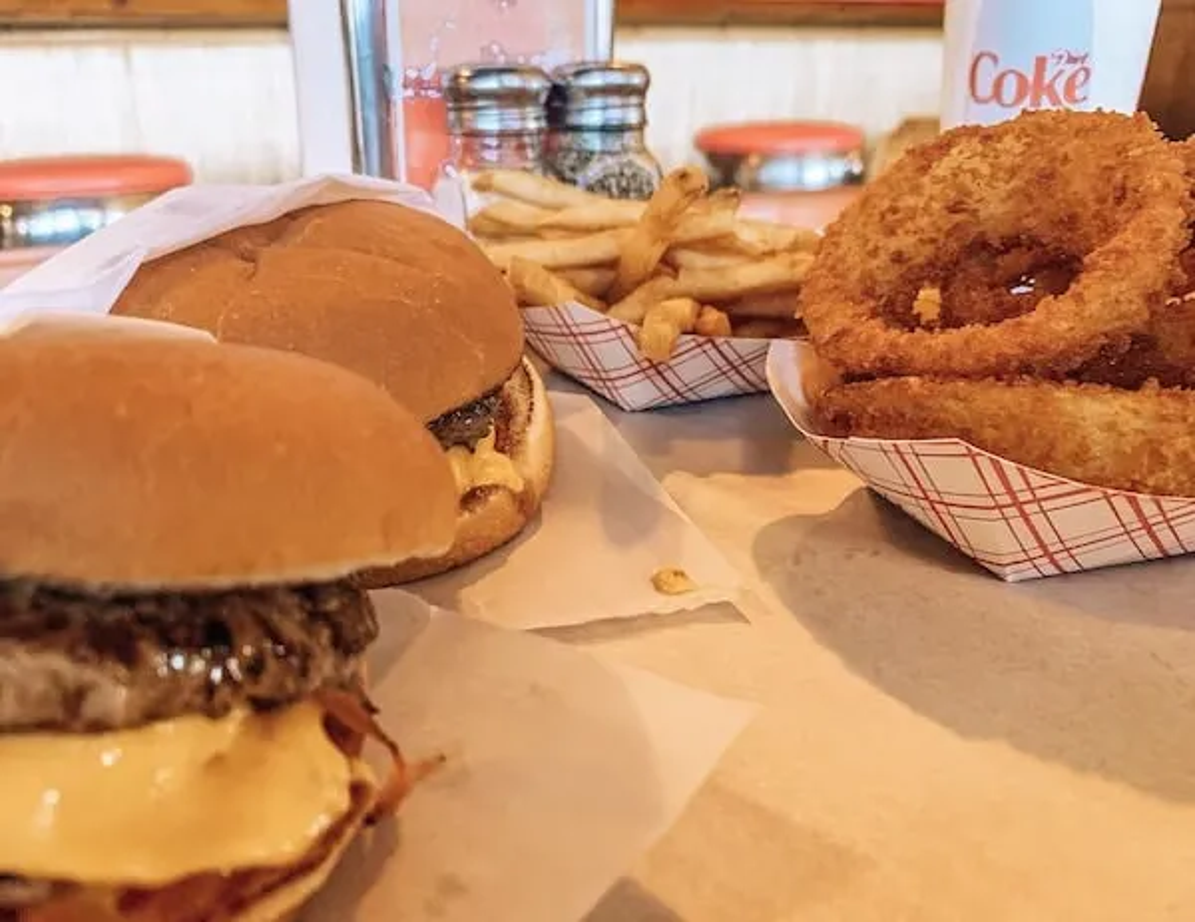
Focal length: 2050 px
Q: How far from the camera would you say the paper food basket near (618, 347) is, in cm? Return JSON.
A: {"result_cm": 60.5}
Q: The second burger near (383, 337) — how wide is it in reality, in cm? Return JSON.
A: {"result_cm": 10.1}
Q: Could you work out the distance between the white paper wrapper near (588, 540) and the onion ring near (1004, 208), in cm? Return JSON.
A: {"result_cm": 13.7}
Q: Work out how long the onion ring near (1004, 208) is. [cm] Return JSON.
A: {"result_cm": 10.1}
